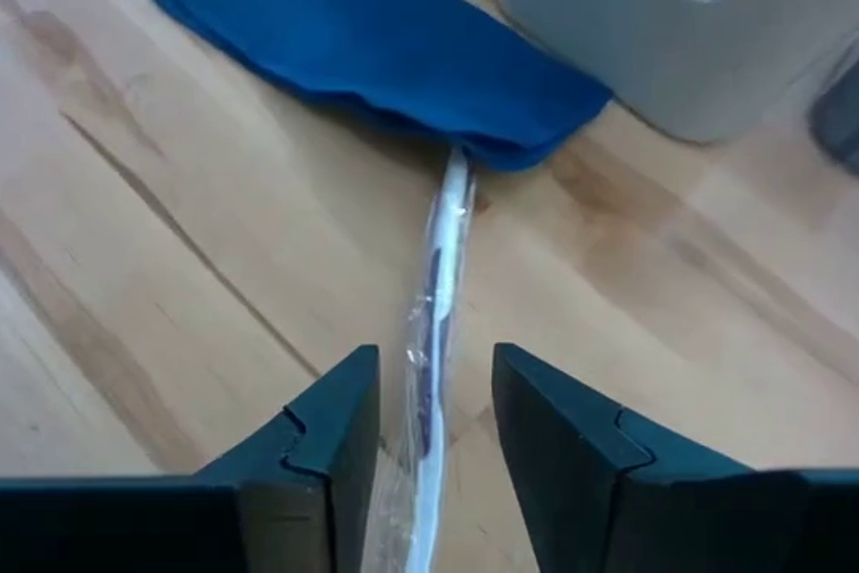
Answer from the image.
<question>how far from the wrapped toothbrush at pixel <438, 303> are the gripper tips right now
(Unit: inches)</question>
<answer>1.7 inches</answer>
